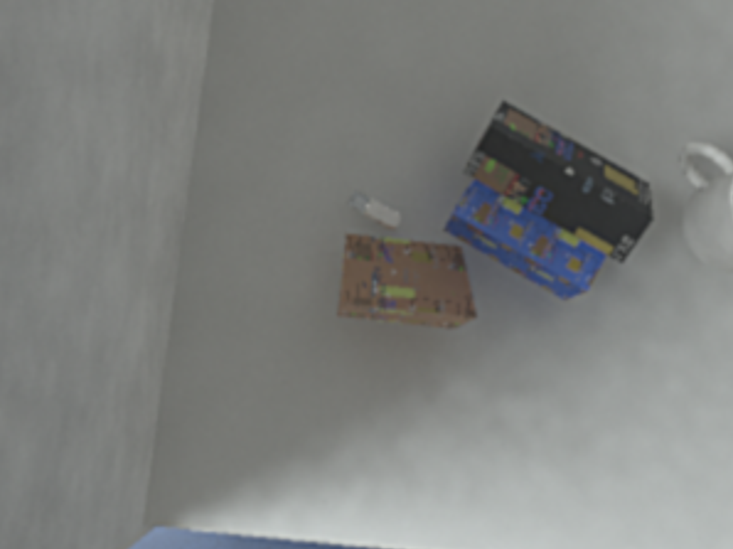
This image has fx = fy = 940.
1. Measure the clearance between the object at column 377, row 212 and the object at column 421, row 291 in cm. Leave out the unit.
0.7
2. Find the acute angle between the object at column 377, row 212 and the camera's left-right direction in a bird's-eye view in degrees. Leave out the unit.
29
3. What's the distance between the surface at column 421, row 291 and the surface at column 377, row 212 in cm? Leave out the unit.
10.1
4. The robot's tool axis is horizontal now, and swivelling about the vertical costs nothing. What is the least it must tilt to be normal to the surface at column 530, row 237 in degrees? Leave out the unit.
89
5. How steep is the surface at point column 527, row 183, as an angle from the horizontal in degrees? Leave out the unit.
35
